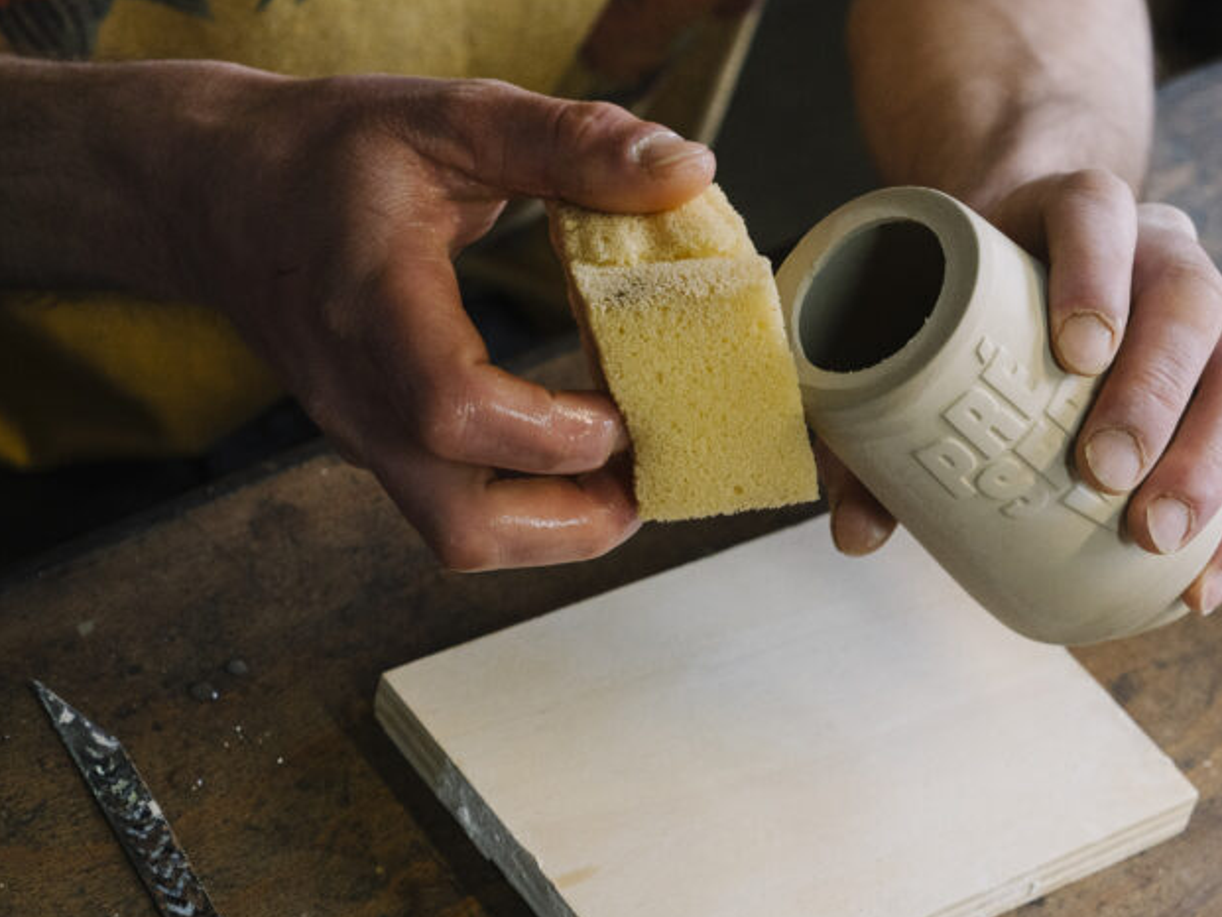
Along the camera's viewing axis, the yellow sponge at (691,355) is 52.4 cm out.
